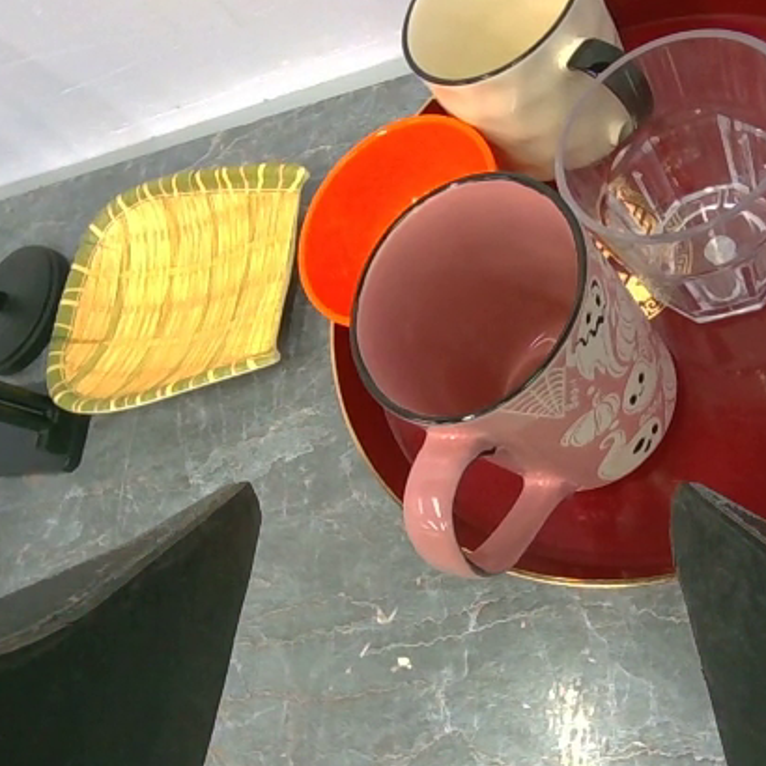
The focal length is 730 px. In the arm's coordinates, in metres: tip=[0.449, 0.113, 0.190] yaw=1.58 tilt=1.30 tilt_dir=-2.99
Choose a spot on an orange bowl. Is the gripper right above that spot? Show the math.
Orange bowl: at (421, 154)
Going straight down, the gripper lands at: (654, 593)
Gap right in the image: about -0.084 m
Gap up in the image: about 0.215 m
Image right, in the arm's axes = (cos(yaw), sin(yaw)) = (cos(1.58), sin(1.58)) = (-0.009, 1.000)
Image up, in the arm's axes = (-sin(yaw), cos(yaw)) = (-1.000, -0.009)
Move = gap right * image right + gap up * image up = -0.084 * (-0.009, 1.000) + 0.215 * (-1.000, -0.009) = (-0.214, -0.086) m
Target = tip + move = (0.449, 0.113) + (-0.214, -0.086) = (0.235, 0.027) m
Distance to move = sqrt((-0.214)^2 + (-0.086)^2) = 0.231 m
Lined up (within 0.02 m)? 0.231 >= 0.02, so no
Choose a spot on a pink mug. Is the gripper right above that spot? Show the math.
Pink mug: at (499, 333)
Going straight down, the gripper lands at: (654, 593)
Gap right in the image: about -0.046 m
Gap up in the image: about 0.105 m
Image right, in the arm's axes = (cos(yaw), sin(yaw)) = (cos(1.58), sin(1.58)) = (-0.009, 1.000)
Image up, in the arm's axes = (-sin(yaw), cos(yaw)) = (-1.000, -0.009)
Move = gap right * image right + gap up * image up = -0.046 * (-0.009, 1.000) + 0.105 * (-1.000, -0.009) = (-0.105, -0.047) m
Target = tip + move = (0.449, 0.113) + (-0.105, -0.047) = (0.344, 0.066) m
Distance to move = sqrt((-0.105)^2 + (-0.047)^2) = 0.115 m
Lined up (within 0.02 m)? 0.115 >= 0.02, so no
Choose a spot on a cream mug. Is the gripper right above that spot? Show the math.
Cream mug: at (507, 32)
Going straight down, the gripper lands at: (654, 593)
Gap right in the image: about -0.030 m
Gap up in the image: about 0.257 m
Image right, in the arm's axes = (cos(yaw), sin(yaw)) = (cos(1.58), sin(1.58)) = (-0.009, 1.000)
Image up, in the arm's axes = (-sin(yaw), cos(yaw)) = (-1.000, -0.009)
Move = gap right * image right + gap up * image up = -0.030 * (-0.009, 1.000) + 0.257 * (-1.000, -0.009) = (-0.257, -0.032) m
Target = tip + move = (0.449, 0.113) + (-0.257, -0.032) = (0.192, 0.081) m
Distance to move = sqrt((-0.257)^2 + (-0.032)^2) = 0.259 m
Lined up (within 0.02 m)? 0.259 >= 0.02, so no
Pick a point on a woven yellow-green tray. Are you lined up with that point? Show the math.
Woven yellow-green tray: at (184, 266)
Going straight down, the gripper lands at: (654, 593)
Gap right in the image: about -0.303 m
Gap up in the image: about 0.245 m
Image right, in the arm's axes = (cos(yaw), sin(yaw)) = (cos(1.58), sin(1.58)) = (-0.009, 1.000)
Image up, in the arm's axes = (-sin(yaw), cos(yaw)) = (-1.000, -0.009)
Move = gap right * image right + gap up * image up = -0.303 * (-0.009, 1.000) + 0.245 * (-1.000, -0.009) = (-0.242, -0.305) m
Target = tip + move = (0.449, 0.113) + (-0.242, -0.305) = (0.207, -0.192) m
Distance to move = sqrt((-0.242)^2 + (-0.305)^2) = 0.389 m
Lined up (within 0.02 m)? 0.389 >= 0.02, so no
